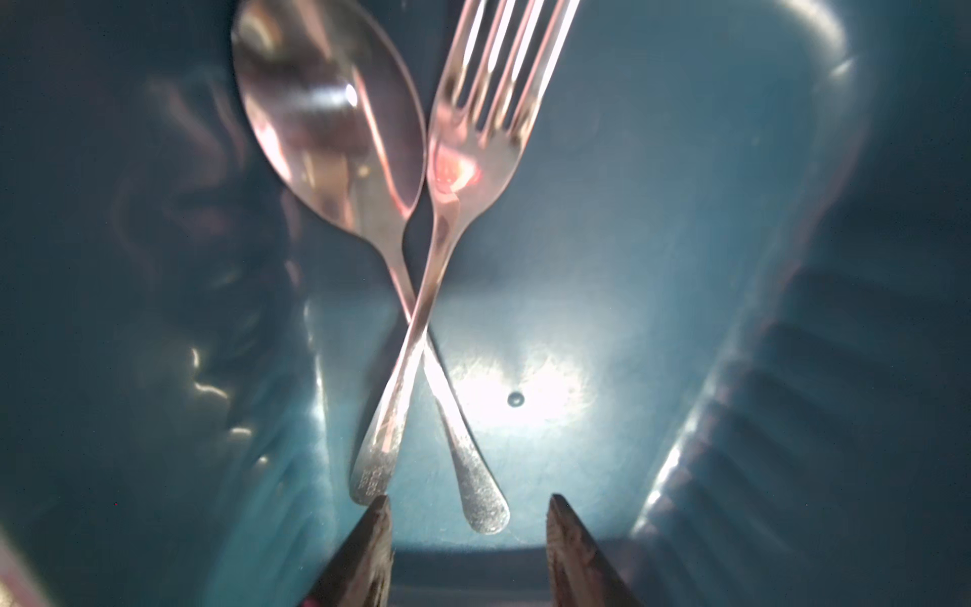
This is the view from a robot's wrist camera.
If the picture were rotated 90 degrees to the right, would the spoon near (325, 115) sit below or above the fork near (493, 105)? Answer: above
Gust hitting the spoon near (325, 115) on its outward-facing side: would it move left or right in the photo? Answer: right
